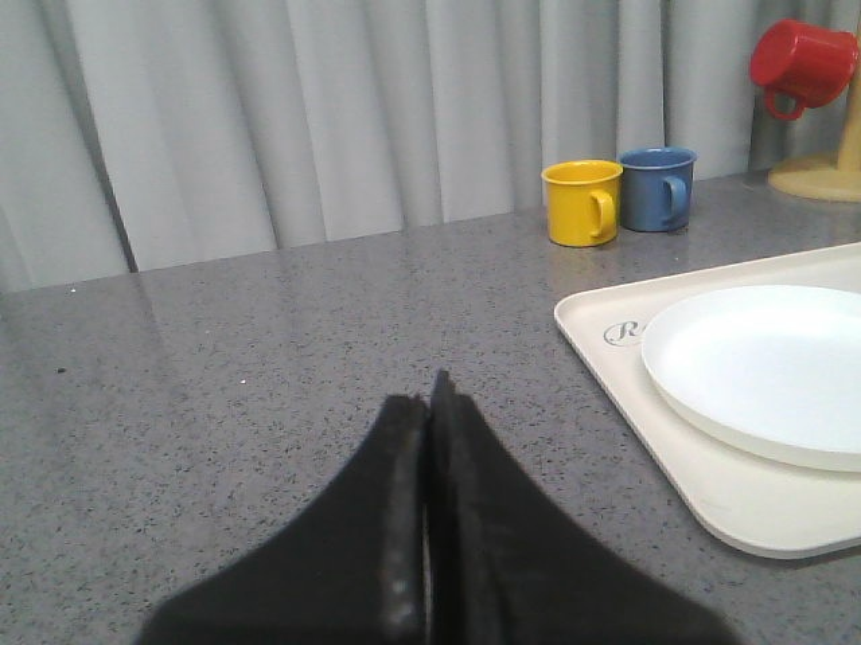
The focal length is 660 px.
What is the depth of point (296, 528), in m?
0.075
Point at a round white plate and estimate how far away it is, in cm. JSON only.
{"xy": [758, 363], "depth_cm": 42.1}
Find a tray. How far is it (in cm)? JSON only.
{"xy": [772, 509], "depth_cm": 31.6}
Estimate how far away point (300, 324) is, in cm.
56.8
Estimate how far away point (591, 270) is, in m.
0.595
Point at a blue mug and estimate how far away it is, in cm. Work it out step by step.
Position in the image: (659, 174)
Endpoints: (622, 188), (690, 188)
Apparent span = 690 − 622 = 68 px
Physical span ≈ 6.3 cm
Depth = focal length × physical span / apparent span = 660 × 6.3 / 68 = 61.1 cm
